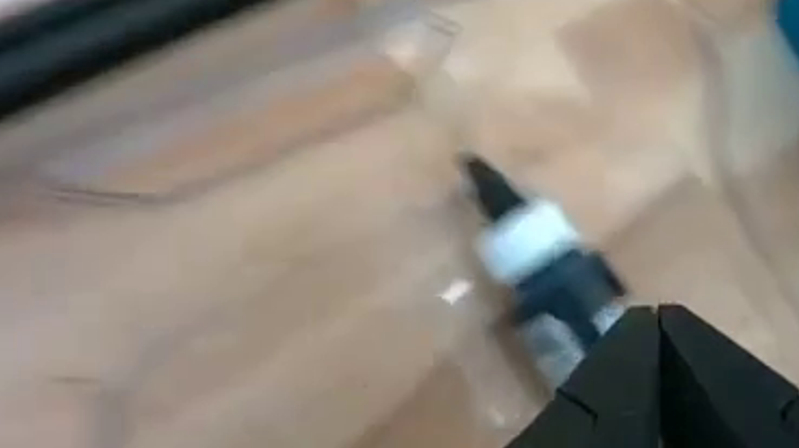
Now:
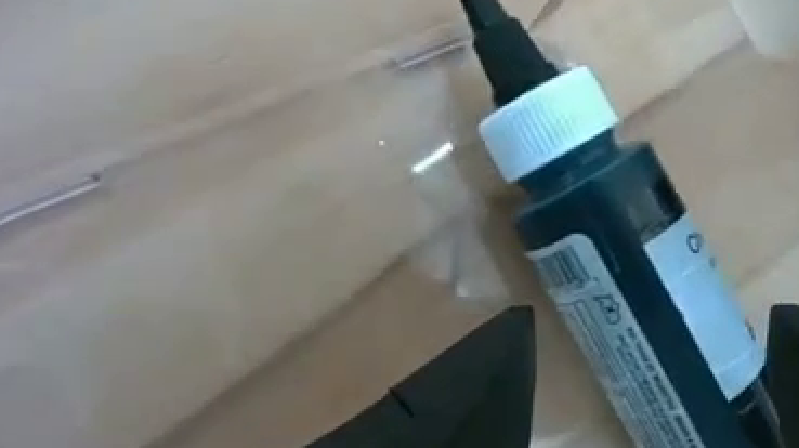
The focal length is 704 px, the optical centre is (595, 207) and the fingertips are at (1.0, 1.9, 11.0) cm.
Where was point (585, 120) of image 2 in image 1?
[551, 233]
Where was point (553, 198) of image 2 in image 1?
[532, 291]
